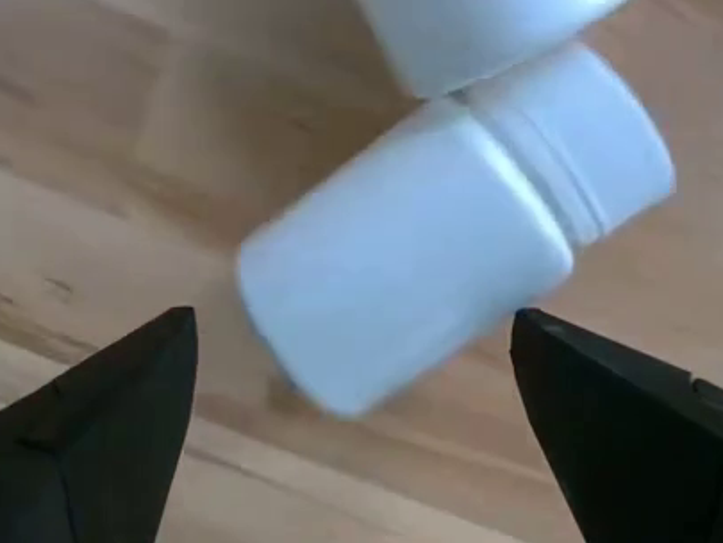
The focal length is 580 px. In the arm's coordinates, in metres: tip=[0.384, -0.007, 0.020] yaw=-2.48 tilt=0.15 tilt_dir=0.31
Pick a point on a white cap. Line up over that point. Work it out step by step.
White cap: pixel (561, 111)
Where the gripper would land: (364, 327)
Offset right in the image ≈ 0.029 m
Offset up in the image ≈ 0.041 m
Image right, in the arm's axes = (cos(yaw), sin(yaw)) = (cos(-2.48), sin(-2.48)) = (-0.789, -0.614)
Image up, in the arm's axes = (-sin(yaw), cos(yaw)) = (0.614, -0.789)
Move = offset right × image right + offset up × image up = 0.029 × (-0.789, -0.614) + 0.041 × (0.614, -0.789) = (0.002, -0.050) m
Goal = tip + move = (0.384, -0.007) + (0.002, -0.050) = (0.386, -0.057) m
Distance to move = √(0.002² + (-0.050)²) = 0.050 m
Lined up before the move (within 0.02 m)? 0.050 ≥ 0.02, so no
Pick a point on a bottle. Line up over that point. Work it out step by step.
Bottle: pixel (431, 238)
Where the gripper would land: (364, 327)
Offset right in the image ≈ 0.010 m
Offset up in the image ≈ 0.021 m
Image right, in the arm's axes = (cos(yaw), sin(yaw)) = (cos(-2.48), sin(-2.48)) = (-0.789, -0.614)
Image up, in the arm's axes = (-sin(yaw), cos(yaw)) = (0.614, -0.789)
Move = offset right × image right + offset up × image up = 0.010 × (-0.789, -0.614) + 0.021 × (0.614, -0.789) = (0.005, -0.023) m
Goal = tip + move = (0.384, -0.007) + (0.005, -0.023) = (0.389, -0.030) m
Distance to move = √(0.005² + (-0.023)²) = 0.024 m
Lined up before the move (within 0.02 m)? 0.024 ≥ 0.02, so no
